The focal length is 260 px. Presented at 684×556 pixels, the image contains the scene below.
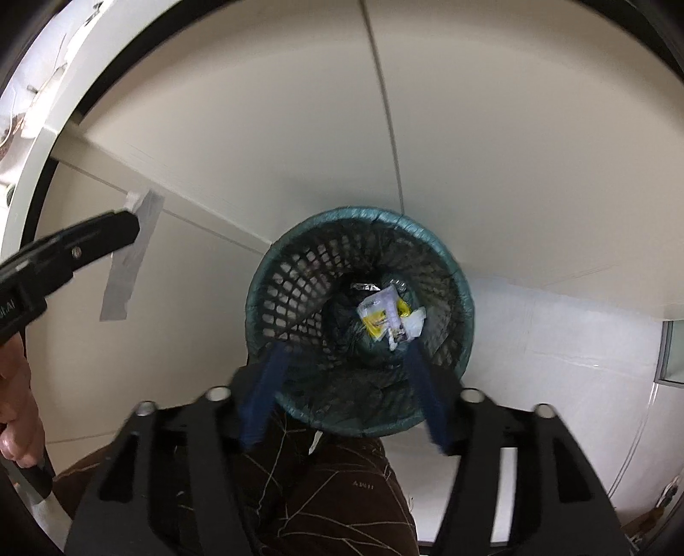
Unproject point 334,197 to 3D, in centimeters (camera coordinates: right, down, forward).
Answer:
(-1.9, -11.4, 35.7)

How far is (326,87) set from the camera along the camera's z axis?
15.1cm

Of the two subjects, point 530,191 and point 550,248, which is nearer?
point 530,191

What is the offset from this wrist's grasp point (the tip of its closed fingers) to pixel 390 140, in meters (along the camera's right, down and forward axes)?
(0.035, -0.155, 0.073)

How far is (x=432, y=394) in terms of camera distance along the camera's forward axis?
0.080 meters

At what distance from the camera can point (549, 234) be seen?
0.879ft

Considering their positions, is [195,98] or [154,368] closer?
[195,98]

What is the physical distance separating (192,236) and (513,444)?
2.002 feet

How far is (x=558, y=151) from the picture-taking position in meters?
0.135

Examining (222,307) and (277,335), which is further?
(222,307)

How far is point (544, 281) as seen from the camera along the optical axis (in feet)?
1.597

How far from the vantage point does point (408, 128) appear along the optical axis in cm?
18.0

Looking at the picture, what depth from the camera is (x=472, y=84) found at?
0.378 ft

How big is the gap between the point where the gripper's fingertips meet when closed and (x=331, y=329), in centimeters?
40.7

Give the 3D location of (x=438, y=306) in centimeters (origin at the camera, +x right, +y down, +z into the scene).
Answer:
(13.3, 4.1, 37.4)

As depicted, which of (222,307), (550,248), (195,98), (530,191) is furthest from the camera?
(222,307)

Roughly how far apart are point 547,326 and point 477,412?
84.7 cm

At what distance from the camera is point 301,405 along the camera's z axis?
306 mm

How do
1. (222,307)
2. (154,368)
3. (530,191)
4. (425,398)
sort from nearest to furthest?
(425,398), (530,191), (154,368), (222,307)

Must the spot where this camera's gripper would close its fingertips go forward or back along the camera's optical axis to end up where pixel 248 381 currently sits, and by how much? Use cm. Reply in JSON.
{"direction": "back", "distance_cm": 4.6}

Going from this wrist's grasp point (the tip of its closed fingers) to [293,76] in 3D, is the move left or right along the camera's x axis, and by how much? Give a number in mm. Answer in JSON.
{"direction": "left", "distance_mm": 40}

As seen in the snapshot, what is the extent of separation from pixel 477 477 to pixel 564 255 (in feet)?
1.378

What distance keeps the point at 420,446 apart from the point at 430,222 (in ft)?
2.517

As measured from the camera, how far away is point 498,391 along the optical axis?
67.6 cm

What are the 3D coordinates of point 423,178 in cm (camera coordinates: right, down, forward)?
(7.7, -10.4, 25.0)

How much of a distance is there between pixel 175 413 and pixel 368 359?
478mm

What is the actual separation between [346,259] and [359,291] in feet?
0.375
